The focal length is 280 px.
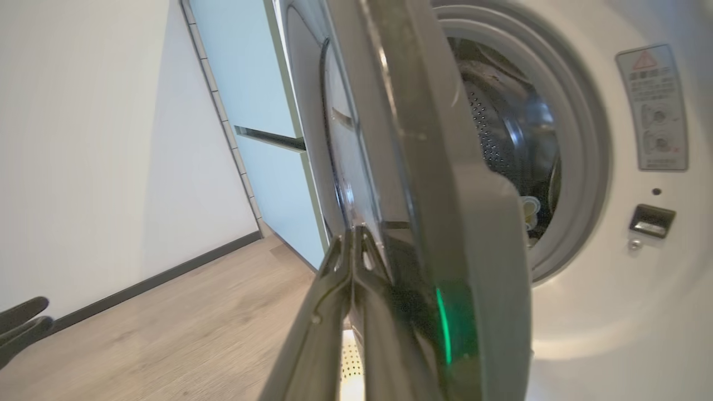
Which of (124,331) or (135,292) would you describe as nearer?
(124,331)

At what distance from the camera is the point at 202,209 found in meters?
1.092

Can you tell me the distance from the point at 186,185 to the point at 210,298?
1.421 feet

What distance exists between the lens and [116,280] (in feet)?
3.331

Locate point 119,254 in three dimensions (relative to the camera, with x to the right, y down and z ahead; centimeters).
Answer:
(-87.8, 19.8, 99.0)

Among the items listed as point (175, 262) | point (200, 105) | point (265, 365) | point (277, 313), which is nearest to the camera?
point (265, 365)

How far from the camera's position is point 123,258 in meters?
1.002

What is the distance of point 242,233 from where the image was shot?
1.213 m

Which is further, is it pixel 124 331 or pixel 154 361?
pixel 124 331

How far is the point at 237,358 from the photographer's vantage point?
0.705 m

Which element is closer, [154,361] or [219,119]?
[154,361]

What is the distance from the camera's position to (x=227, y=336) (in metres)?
0.777

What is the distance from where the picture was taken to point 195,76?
915mm

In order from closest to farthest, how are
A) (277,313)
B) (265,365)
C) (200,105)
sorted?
(265,365)
(277,313)
(200,105)

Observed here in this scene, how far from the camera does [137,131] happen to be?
0.883 m

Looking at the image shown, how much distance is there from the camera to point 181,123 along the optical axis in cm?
94.1

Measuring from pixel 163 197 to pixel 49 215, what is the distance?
0.336 m

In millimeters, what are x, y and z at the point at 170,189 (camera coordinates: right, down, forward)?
(-685, -46, 1003)

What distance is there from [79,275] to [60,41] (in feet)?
2.558

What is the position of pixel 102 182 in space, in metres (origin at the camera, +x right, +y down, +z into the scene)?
(-0.847, -0.065, 0.886)

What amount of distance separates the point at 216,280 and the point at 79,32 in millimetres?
890

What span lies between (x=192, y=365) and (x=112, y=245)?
0.593m

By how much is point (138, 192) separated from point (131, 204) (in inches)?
2.04
